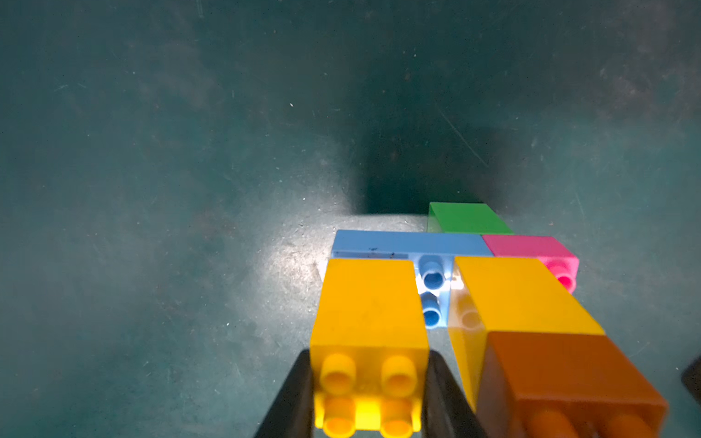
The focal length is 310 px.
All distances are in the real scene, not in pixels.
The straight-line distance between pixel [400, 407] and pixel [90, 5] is 20.5 cm.
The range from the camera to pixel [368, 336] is 8.5 cm.
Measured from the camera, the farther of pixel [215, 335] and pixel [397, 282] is pixel [215, 335].
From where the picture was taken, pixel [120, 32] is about 14.9 cm away.
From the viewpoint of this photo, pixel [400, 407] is 8.6 cm away.
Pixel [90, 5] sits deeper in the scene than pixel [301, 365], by 5.8 cm.
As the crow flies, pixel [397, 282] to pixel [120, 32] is 16.9 cm.
